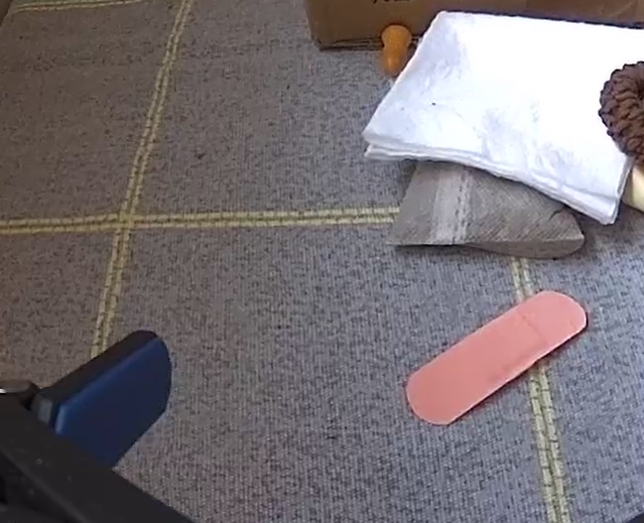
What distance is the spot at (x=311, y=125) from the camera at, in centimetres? 30.3 centimetres
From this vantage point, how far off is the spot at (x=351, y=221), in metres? 0.271 metres
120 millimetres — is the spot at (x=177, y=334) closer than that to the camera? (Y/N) N
